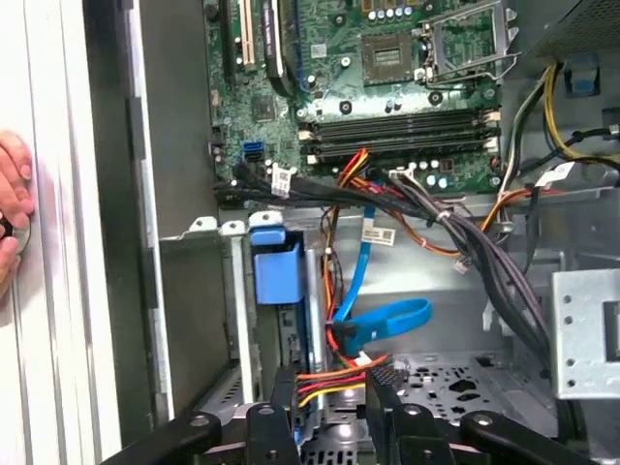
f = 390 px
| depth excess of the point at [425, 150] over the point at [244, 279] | 9.9cm |
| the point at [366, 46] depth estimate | 32.5cm |
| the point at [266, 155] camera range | 34.0cm |
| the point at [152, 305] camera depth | 19.8cm |
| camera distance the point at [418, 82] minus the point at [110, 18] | 13.2cm |
